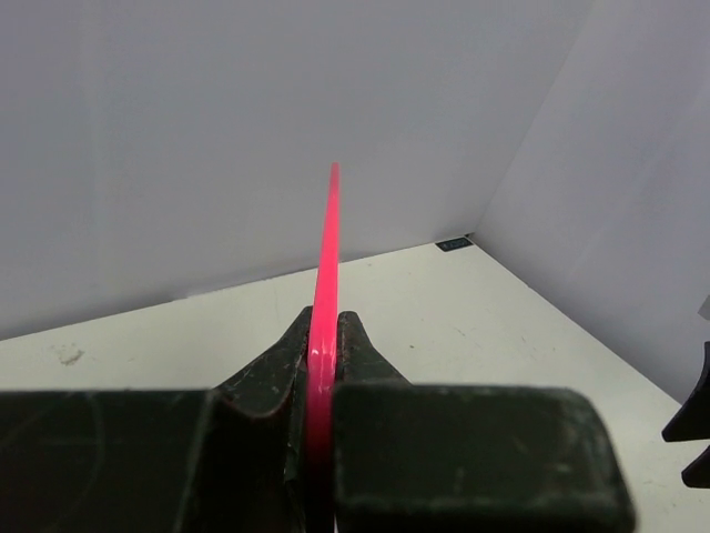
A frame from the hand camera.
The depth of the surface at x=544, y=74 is 84 centimetres.
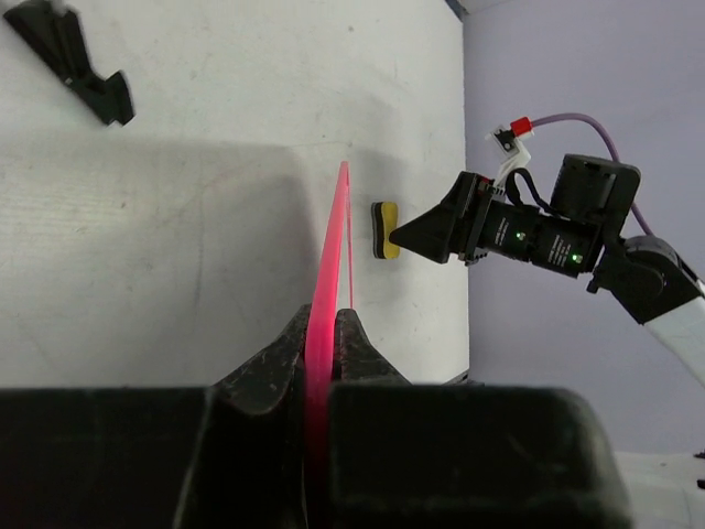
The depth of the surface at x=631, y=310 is 41 centimetres.
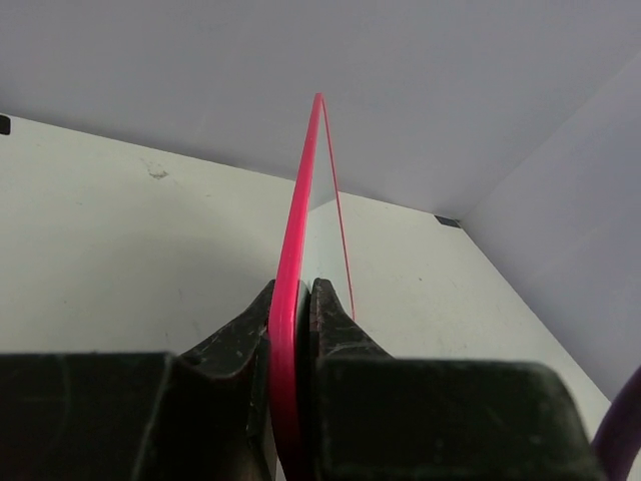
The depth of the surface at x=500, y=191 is 105 centimetres.
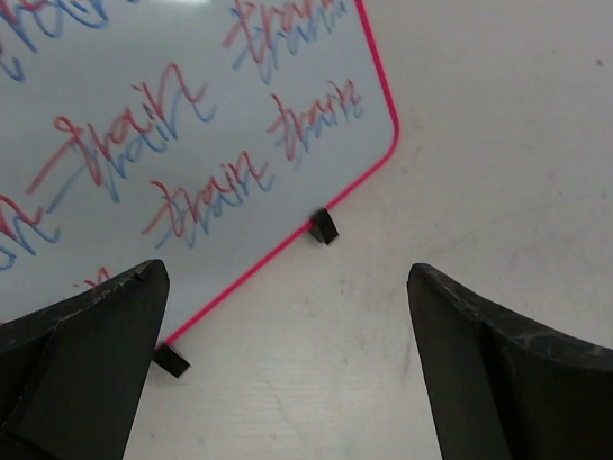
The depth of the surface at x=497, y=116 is 41 centimetres.
